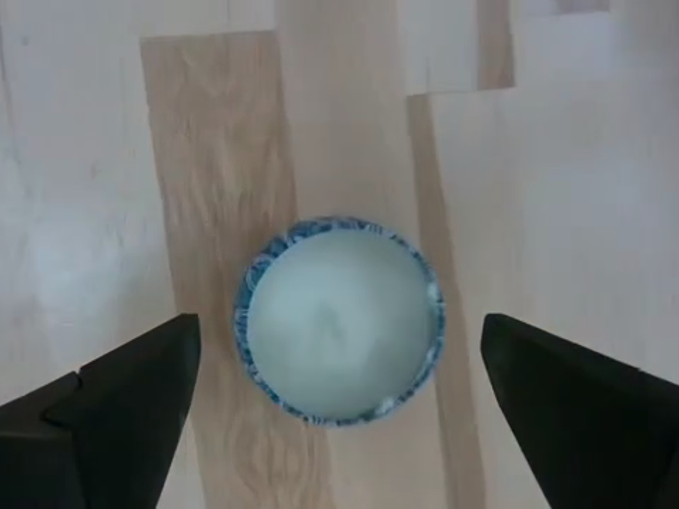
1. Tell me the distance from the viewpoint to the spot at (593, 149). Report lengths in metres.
0.183 m.
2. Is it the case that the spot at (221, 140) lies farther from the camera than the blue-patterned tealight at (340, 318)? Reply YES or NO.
YES.
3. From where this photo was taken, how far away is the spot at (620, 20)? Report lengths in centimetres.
18.9 cm.
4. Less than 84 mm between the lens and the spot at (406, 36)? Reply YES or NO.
NO.
